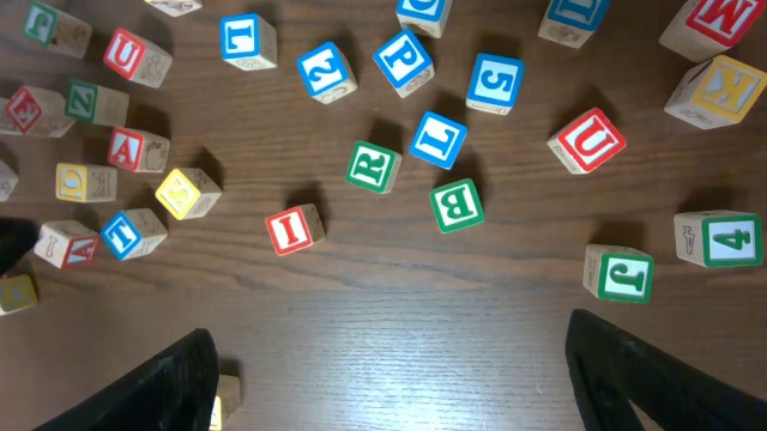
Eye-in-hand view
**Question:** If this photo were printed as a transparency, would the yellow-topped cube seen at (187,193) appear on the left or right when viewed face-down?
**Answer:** right

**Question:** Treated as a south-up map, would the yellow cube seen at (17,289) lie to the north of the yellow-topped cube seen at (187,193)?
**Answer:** yes

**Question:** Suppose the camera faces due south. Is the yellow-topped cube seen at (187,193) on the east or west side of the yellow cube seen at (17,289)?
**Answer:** west

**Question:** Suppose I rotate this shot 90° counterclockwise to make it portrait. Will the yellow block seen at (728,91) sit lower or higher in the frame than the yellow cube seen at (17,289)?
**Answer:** higher

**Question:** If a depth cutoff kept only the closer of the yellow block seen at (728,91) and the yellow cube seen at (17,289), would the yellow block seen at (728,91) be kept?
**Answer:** yes

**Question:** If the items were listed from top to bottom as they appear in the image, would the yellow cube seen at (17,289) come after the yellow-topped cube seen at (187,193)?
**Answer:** yes

